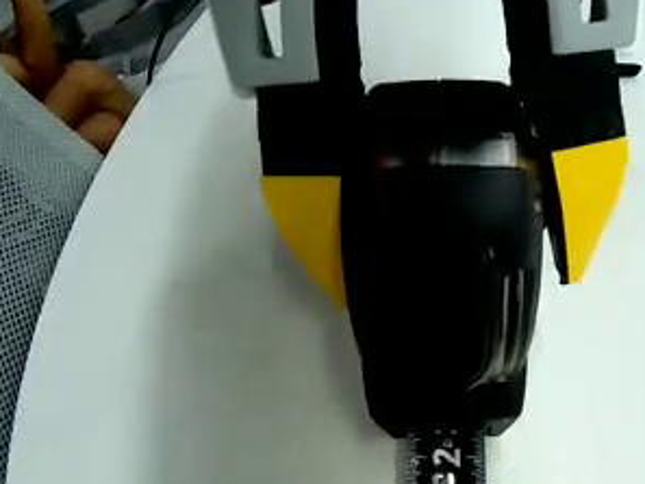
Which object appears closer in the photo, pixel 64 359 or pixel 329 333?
pixel 329 333

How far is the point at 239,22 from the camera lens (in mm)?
100

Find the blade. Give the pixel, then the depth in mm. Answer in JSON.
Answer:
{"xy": [446, 478], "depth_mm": 112}

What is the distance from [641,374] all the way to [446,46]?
0.22m

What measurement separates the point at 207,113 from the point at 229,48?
18.2 centimetres

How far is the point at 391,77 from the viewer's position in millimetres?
252

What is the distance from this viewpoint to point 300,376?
15.7cm

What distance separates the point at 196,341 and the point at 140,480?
0.195 feet

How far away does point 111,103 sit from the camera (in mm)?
831

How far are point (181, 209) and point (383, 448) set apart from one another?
0.500ft

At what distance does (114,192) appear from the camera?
25.5 centimetres

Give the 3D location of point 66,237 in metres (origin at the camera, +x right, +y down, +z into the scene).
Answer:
(-0.165, -0.008, 0.260)

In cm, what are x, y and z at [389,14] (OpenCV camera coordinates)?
(3.9, -16.8, 30.7)

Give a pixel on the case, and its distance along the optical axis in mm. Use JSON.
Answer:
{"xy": [439, 287], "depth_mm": 88}

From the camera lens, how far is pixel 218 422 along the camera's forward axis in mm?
155

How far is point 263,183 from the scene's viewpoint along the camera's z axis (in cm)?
11.6

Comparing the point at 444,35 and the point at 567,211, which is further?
the point at 444,35

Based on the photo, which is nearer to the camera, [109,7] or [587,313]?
[587,313]

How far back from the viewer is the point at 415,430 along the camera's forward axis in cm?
11.7
